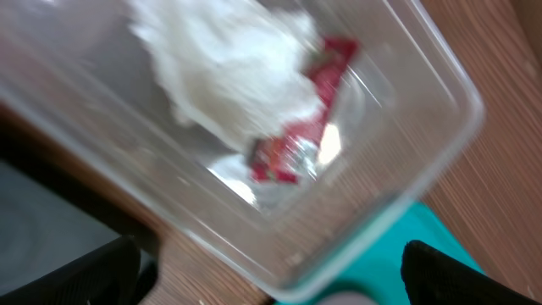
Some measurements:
How far must you still advance to be level with the red foil wrapper?
Roughly 14.9 centimetres ahead of the tips.

Should the jaws be shifted right to match up with the red foil wrapper? True or false?
True

